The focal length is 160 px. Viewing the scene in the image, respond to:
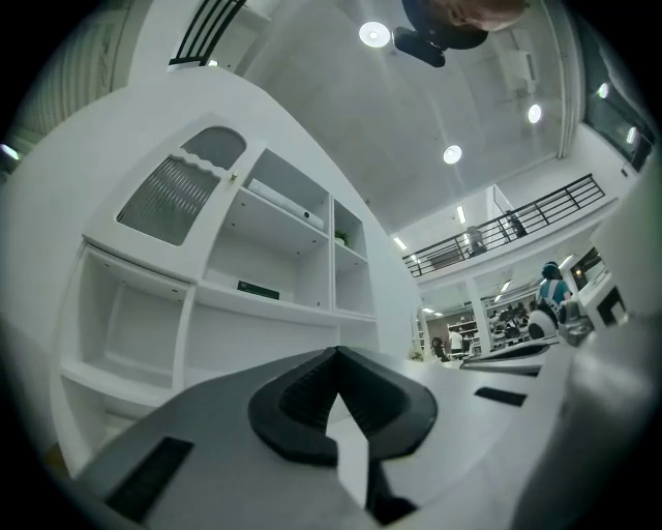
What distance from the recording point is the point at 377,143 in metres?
3.099

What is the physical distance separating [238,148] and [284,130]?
1.209 meters

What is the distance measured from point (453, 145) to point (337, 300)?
458.6 cm

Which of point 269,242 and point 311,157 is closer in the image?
point 269,242

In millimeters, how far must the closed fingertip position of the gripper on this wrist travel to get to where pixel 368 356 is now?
23

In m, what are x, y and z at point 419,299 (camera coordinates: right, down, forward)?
(1.384, 0.528, 2.312)

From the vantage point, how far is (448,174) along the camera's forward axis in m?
3.272

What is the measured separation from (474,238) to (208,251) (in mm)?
4935

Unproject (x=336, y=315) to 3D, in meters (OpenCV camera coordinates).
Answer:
(0.011, 0.168, 0.529)

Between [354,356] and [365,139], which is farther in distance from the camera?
[365,139]

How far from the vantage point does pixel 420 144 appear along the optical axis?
2894 mm

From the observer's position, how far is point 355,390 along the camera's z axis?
8.4 centimetres

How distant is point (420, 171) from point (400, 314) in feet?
12.880

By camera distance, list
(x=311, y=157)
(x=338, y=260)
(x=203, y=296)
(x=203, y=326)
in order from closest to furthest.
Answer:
(x=203, y=296), (x=203, y=326), (x=338, y=260), (x=311, y=157)

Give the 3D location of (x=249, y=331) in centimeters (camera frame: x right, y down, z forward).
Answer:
(-30.6, 23.7, 50.7)

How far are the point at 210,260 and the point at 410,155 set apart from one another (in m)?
4.530

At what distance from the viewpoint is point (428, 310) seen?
192.28 inches

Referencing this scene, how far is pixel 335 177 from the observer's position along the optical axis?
1.605m

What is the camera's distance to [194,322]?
385 mm

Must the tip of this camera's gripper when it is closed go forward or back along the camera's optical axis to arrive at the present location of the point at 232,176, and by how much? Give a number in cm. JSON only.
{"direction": "forward", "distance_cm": 26.5}

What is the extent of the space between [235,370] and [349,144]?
4.397 m

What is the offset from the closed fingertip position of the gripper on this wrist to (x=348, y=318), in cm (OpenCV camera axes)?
(4.6, 13.9, 45.7)

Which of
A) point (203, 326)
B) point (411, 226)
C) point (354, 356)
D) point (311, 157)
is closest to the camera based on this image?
point (354, 356)

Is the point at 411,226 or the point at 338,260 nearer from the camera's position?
the point at 338,260

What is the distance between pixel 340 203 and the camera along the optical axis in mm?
843

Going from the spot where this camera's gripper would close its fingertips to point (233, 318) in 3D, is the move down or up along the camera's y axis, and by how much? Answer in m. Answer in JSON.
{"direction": "down", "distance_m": 0.128}

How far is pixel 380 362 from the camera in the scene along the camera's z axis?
0.273ft
